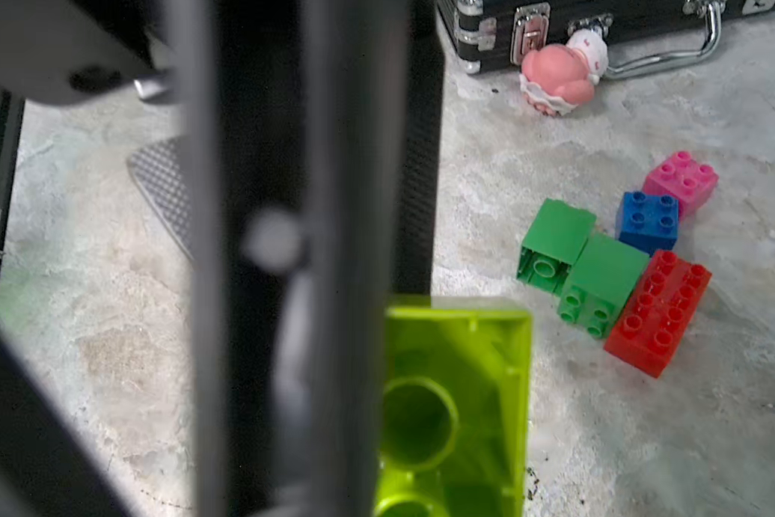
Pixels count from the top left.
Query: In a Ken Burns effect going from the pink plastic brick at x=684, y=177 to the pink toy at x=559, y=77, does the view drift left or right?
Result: Left
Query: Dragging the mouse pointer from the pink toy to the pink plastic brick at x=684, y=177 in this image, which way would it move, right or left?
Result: Right
